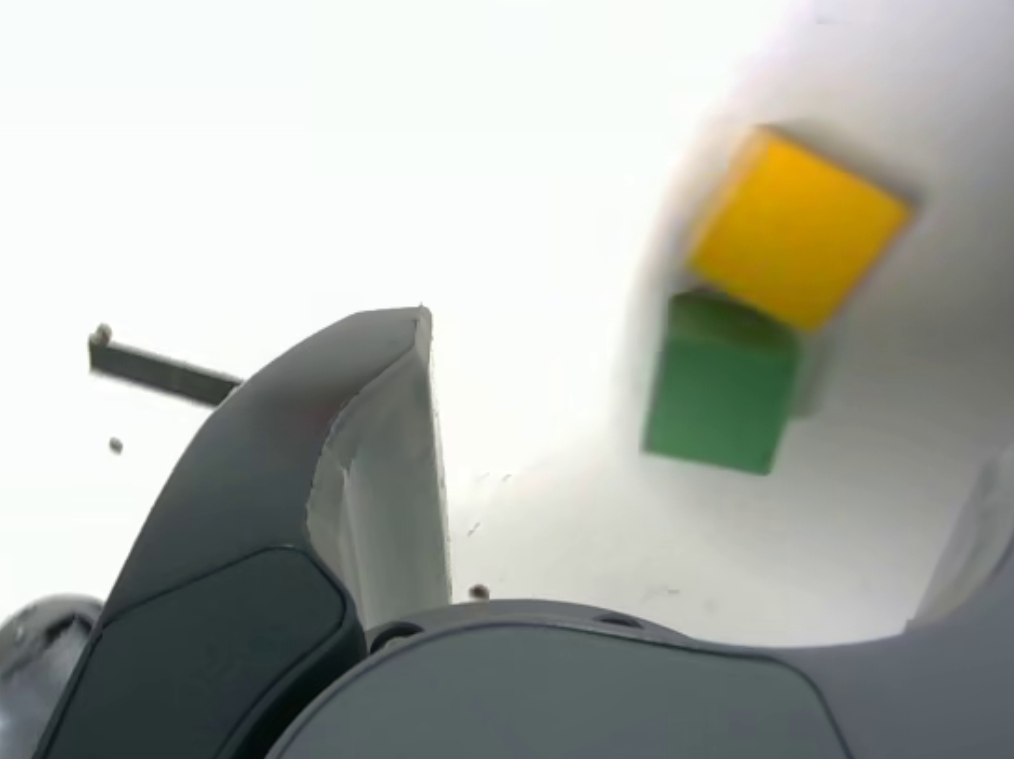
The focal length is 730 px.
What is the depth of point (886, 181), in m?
0.21
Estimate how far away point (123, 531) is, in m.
0.40
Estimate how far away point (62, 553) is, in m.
0.43
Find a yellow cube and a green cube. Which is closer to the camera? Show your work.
Yellow cube: pixel (791, 233), depth ~ 19.2 cm
Green cube: pixel (720, 408), depth ~ 21.8 cm
Depths: 19.2 < 21.8
Answer: yellow cube
